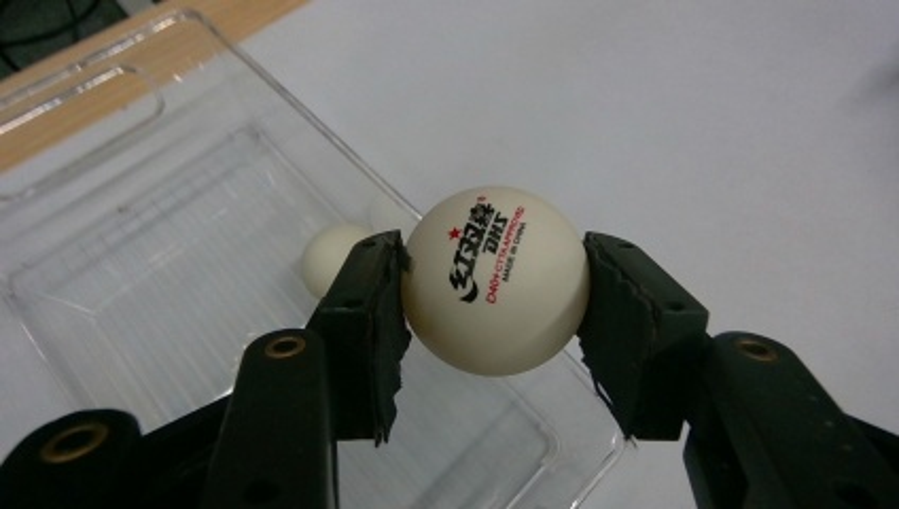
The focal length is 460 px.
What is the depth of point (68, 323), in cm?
22.2
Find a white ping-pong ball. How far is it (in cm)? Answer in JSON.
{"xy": [329, 247], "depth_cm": 19.6}
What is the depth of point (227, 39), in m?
0.299
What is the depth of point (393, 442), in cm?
20.5
